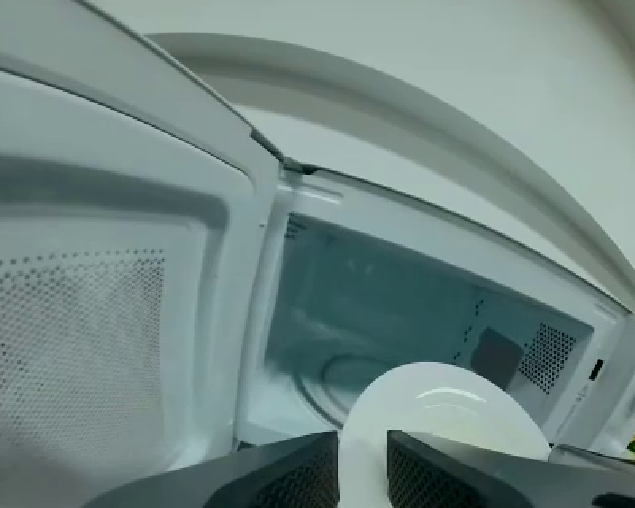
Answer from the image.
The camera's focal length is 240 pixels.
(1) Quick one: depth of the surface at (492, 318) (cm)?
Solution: 29.6 centimeters
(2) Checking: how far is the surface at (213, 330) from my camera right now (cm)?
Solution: 13.1 centimeters
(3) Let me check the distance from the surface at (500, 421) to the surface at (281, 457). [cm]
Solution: 14.0 centimeters
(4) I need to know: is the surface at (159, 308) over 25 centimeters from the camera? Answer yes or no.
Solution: no
